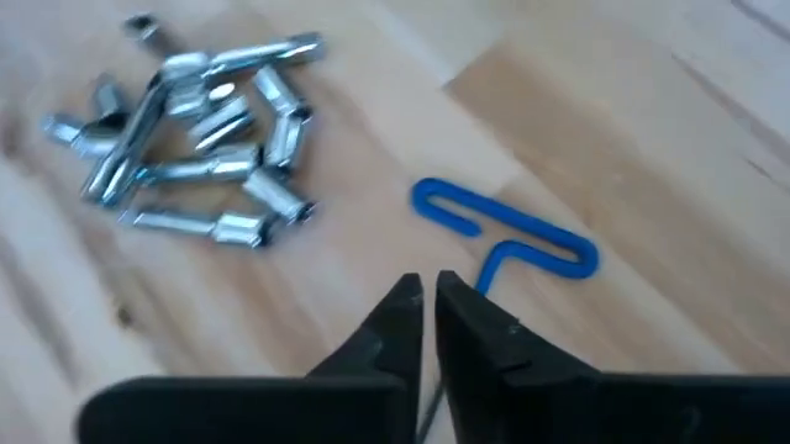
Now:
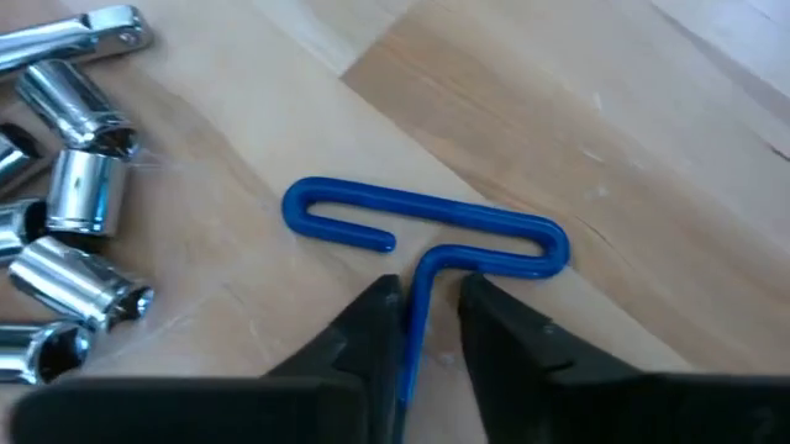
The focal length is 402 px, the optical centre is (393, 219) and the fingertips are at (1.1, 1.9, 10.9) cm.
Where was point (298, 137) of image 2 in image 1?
[416, 127]
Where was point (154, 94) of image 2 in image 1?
[323, 87]
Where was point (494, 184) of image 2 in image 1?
[542, 166]
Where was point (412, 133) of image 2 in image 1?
[491, 129]
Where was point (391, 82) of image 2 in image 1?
[477, 94]
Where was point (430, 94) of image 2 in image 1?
[504, 105]
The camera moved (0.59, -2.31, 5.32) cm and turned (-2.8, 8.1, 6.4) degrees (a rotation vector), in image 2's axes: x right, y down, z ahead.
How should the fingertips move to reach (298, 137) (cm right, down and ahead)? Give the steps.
Match in image 1: (416, 127)
Lens distortion: small
Corrected for the turn = (416, 127) rotated by (2.8, -8.1, -6.4) degrees = (347, 107)
Shift in x = 347 - 298 = 49 px
Pixels from centre = 347 - 393 = -46 px
Depth = (focal length × move right - pixels from centre × move ahead) / shift = (402 × 0.59 - (-46) × 5.32) / 49 = (237.18 - (-244.72)) / 49 = 481.9 / 49 = 9.8 cm
Right of the camera = (x - centre x) × depth / focal length = (298 - 393) × 9.8 / 402 = -2.3 cm
Down from the camera = (y - centre y) × depth / focal length = (137 - 219) × 9.8 / 402 = -2.0 cm
Offset = (right, down, depth) - fingertips = (-2.3, -2.0, 9.8) - (1.1, 1.9, 10.9) = (-3.4, -3.9, -1.1) cm
Would closing now pinch that exact spot? no
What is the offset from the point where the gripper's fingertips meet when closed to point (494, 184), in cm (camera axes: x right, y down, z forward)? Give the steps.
Match in image 1: (542, 166)
Lens distortion: small
Corrected for the turn = (542, 166) rotated by (2.8, -8.1, -6.4) degrees = (474, 136)
Shift in y = 136 - 184 = -48 px
Pixels from centre = 136 - 219 = -83 px
Depth = (focal length × move down - pixels from centre × move ahead) / shift = (402 × (-2.31) - (-83) × 5.32) / (-48) = (-928.62 - (-441.56)) / (-48) = -487.06 / (-48) = 10.1 cm
Right of the camera = (x - centre x) × depth / focal length = (494 - 393) × 10.1 / 402 = 2.5 cm
Down from the camera = (y - centre y) × depth / focal length = (184 - 219) × 10.1 / 402 = -0.9 cm
Offset = (right, down, depth) - fingertips = (2.5, -0.9, 10.1) - (1.1, 1.9, 10.9) = (1.4, -2.8, -0.8) cm
Would closing now pinch that exact spot? no
